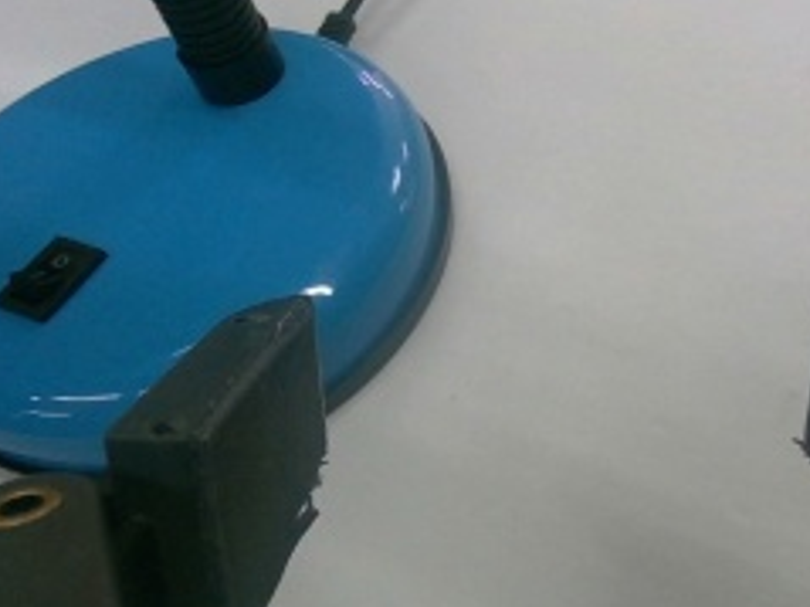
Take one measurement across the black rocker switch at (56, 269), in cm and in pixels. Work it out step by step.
Real span ≈ 2.0 cm
Edges: (14, 313), (81, 245)
Span in pixels = √((81 - 14)² + (313 - 245)²) = 95 px
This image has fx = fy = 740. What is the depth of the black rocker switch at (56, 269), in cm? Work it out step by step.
Depth = focal length × real span / span in pixels = 740 × 2.0 / 95 = 15.6 cm
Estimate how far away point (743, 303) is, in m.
0.172
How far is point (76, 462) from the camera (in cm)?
15.5
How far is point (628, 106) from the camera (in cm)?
21.3
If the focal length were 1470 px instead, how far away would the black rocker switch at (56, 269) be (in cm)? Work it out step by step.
Depth = focal length × real span / span in pixels = 1470 × 2.0 / 95 = 30.9 cm
